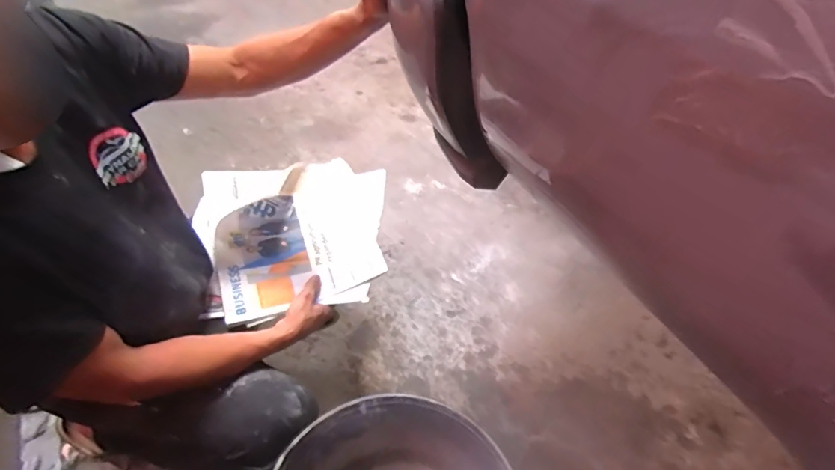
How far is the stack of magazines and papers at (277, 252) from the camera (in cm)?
89.3
